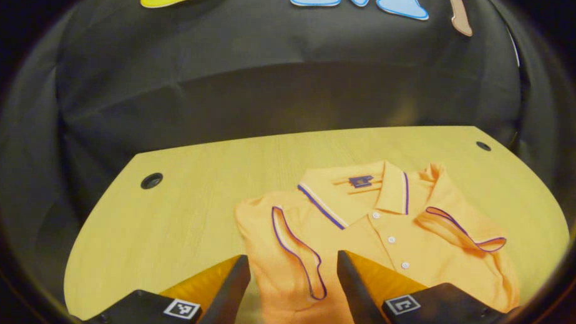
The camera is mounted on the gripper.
From the camera's viewpoint, the farther of point 150,92 and the wooden table at pixel 172,213 is point 150,92.
The orange polo shirt at pixel 390,231 has a depth from the camera of 206 mm.
Depth-wise, of point 347,95 and point 133,183, the nearer is point 133,183.
A string stretched from point 347,95 to the orange polo shirt at pixel 390,231 would measure 363 mm.
In this image, the depth of point 146,120 is roughly 449 mm.
Of point 142,80 and point 351,260, the more remote from the camera is point 142,80.
The range from the camera to point 278,181 is 316 mm.
